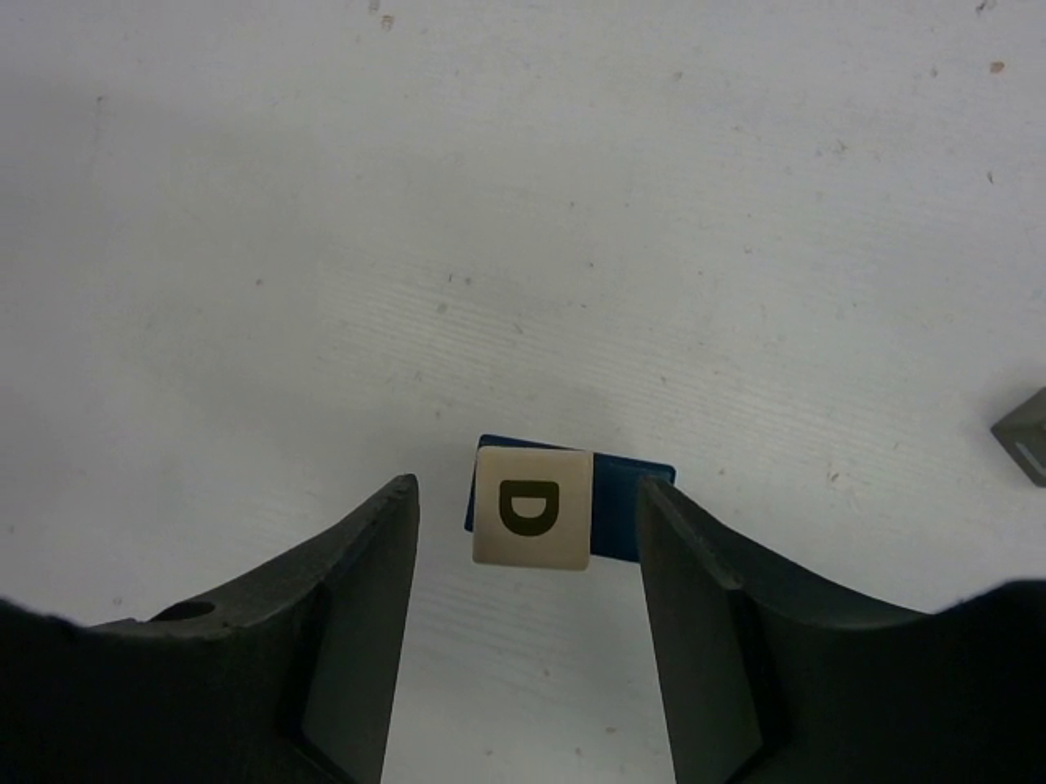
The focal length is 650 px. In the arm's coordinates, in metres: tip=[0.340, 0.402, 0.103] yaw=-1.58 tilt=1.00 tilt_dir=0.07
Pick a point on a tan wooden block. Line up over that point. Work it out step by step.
Tan wooden block: at (531, 515)
Going straight down, the gripper lands at: (535, 479)
Gap right in the picture ≈ -0.001 m
Gap up in the picture ≈ -0.009 m
Picture right, in the arm's axes = (cos(yaw), sin(yaw)) = (cos(-1.58), sin(-1.58)) = (-0.009, -1.000)
Picture up, in the arm's axes = (-sin(yaw), cos(yaw)) = (1.000, -0.009)
Move = gap right · picture right + gap up · picture up = -0.001 · (-0.009, -1.000) + (-0.009) · (1.000, -0.009) = (-0.009, 0.001) m
New position = tip + move = (0.340, 0.402) + (-0.009, 0.001) = (0.331, 0.403) m
Length of the move = √((-0.009)² + 0.001²) = 0.009 m
Already lined up (within 0.02 m)? 0.009 < 0.02, so yes
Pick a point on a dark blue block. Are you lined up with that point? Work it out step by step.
Dark blue block: at (615, 502)
Going straight down, the gripper lands at: (535, 479)
Gap right in the picture ≈ 0.020 m
Gap up in the picture ≈ -0.007 m
Picture right, in the arm's axes = (cos(yaw), sin(yaw)) = (cos(-1.58), sin(-1.58)) = (-0.009, -1.000)
Picture up, in the arm's axes = (-sin(yaw), cos(yaw)) = (1.000, -0.009)
Move = gap right · picture right + gap up · picture up = 0.020 · (-0.009, -1.000) + (-0.007) · (1.000, -0.009) = (-0.007, -0.020) m
New position = tip + move = (0.340, 0.402) + (-0.007, -0.020) = (0.333, 0.382) m
Length of the move = √((-0.007)² + (-0.020)²) = 0.021 m
Lined up (within 0.02 m)? 0.021 ≥ 0.02, so no
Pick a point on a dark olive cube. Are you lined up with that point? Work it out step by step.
Dark olive cube: at (1019, 432)
Going straight down, the gripper lands at: (535, 479)
Gap right in the picture ≈ 0.167 m
Gap up in the picture ≈ 0.018 m
Picture right, in the arm's axes = (cos(yaw), sin(yaw)) = (cos(-1.58), sin(-1.58)) = (-0.009, -1.000)
Picture up, in the arm's axes = (-sin(yaw), cos(yaw)) = (1.000, -0.009)
Move = gap right · picture right + gap up · picture up = 0.167 · (-0.009, -1.000) + 0.018 · (1.000, -0.009) = (0.016, -0.167) m
New position = tip + move = (0.340, 0.402) + (0.016, -0.167) = (0.356, 0.235) m
Length of the move = √(0.016² + (-0.167)²) = 0.168 m
Lined up (within 0.02 m)? 0.168 ≥ 0.02, so no
